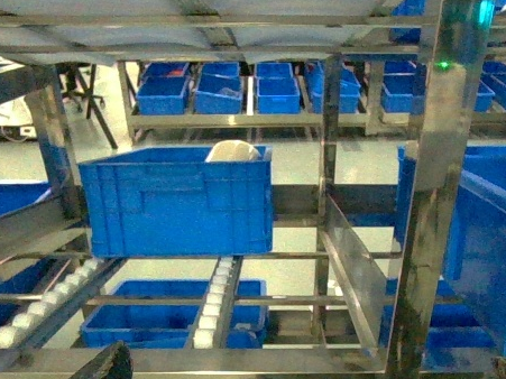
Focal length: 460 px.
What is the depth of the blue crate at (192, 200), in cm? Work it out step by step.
Real span: about 30.4 cm
Endpoints: (88, 202), (271, 200)
Span in the image = sqrt((271 - 88)^2 + (202 - 200)^2) = 183 px
Distance from the camera = focal length * real span / span in the image = 460 * 30.4 / 183 = 76.4 cm
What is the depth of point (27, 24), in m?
0.533
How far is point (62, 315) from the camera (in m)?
0.640
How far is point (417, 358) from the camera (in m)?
0.462
